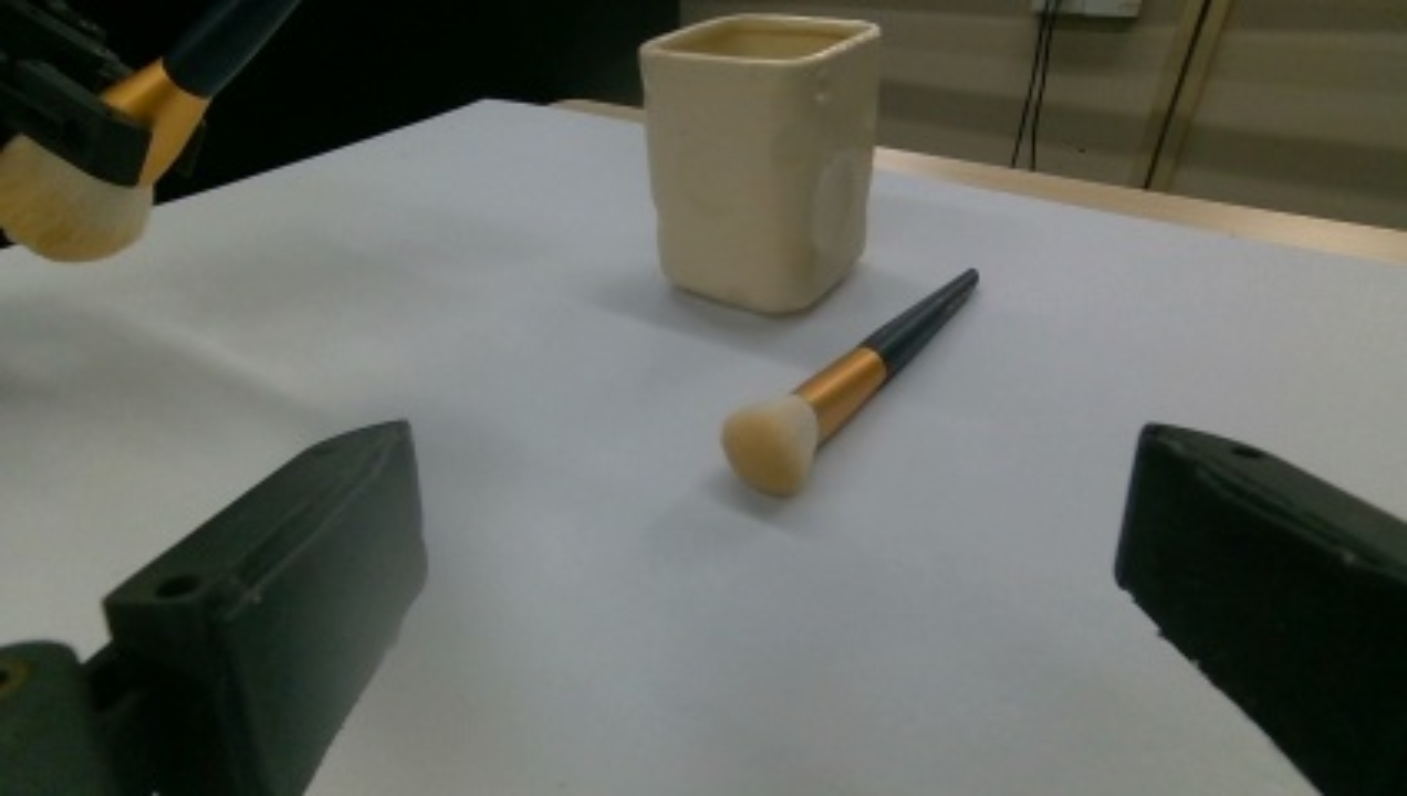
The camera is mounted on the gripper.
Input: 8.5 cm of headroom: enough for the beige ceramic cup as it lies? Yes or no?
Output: No
